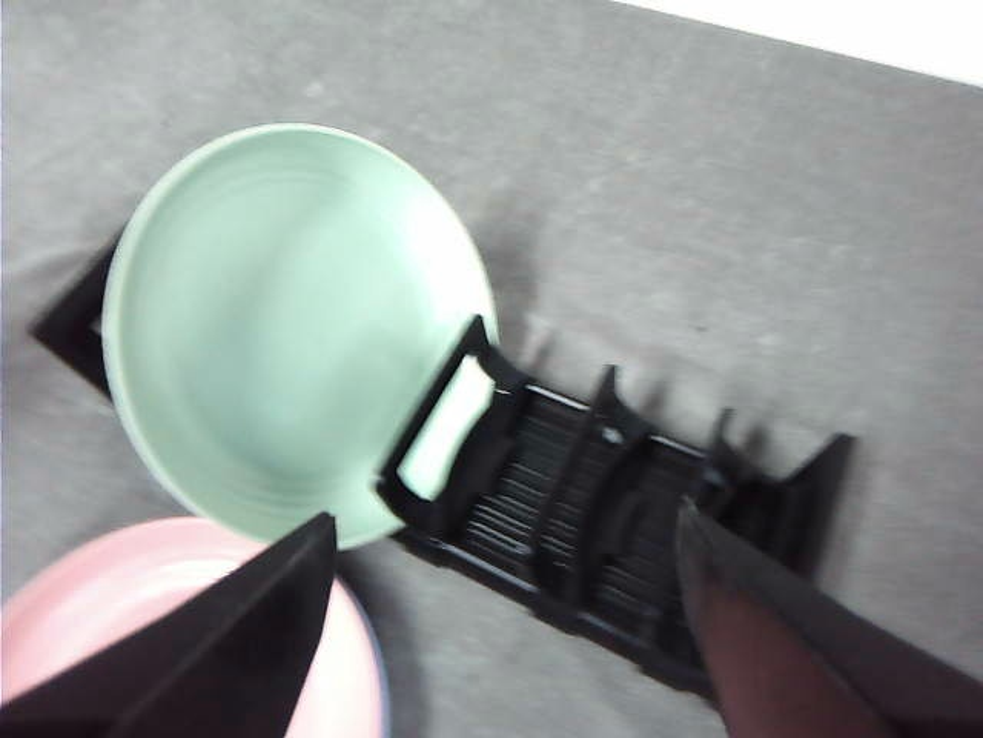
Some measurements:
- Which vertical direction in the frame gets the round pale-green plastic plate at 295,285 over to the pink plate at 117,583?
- Down.
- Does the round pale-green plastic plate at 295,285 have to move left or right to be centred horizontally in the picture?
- Right.
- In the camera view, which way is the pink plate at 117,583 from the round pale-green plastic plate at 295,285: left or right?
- Left.
